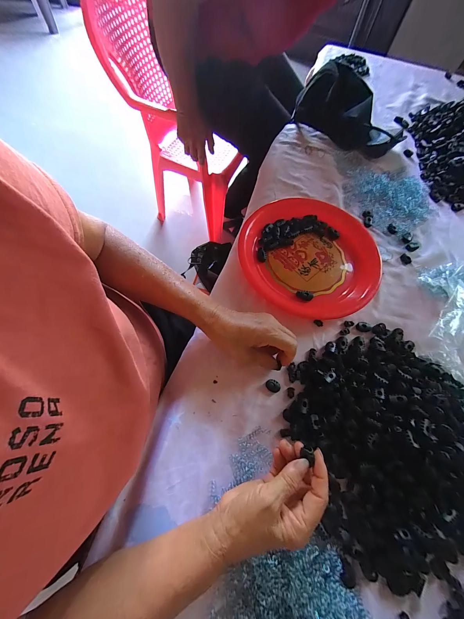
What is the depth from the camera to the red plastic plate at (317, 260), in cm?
46.0
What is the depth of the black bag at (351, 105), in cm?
58.1
